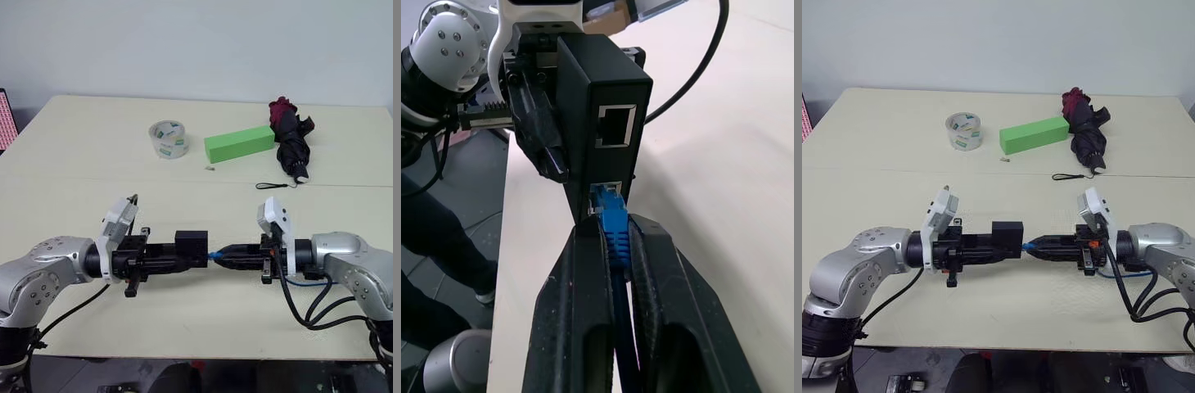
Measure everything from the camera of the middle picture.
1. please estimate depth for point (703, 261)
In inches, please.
8.7
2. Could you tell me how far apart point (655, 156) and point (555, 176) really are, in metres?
0.205
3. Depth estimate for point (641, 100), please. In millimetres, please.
108
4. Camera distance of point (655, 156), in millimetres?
316
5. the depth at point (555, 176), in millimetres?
126
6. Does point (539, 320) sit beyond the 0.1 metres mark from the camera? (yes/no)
no
